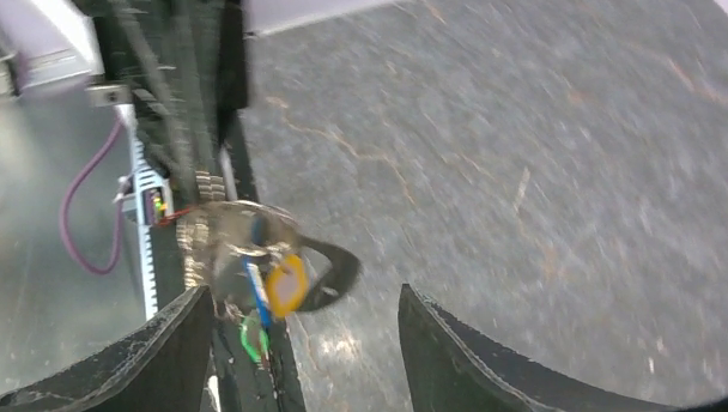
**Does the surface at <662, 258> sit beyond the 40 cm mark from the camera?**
Yes.

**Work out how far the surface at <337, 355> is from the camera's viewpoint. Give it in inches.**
21.5 in.

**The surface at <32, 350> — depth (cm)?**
54.1 cm.

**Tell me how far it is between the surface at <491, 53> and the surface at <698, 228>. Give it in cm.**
34.5 cm.

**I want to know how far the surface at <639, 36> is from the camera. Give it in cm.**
77.8 cm.

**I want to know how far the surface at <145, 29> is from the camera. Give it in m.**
0.199 m.

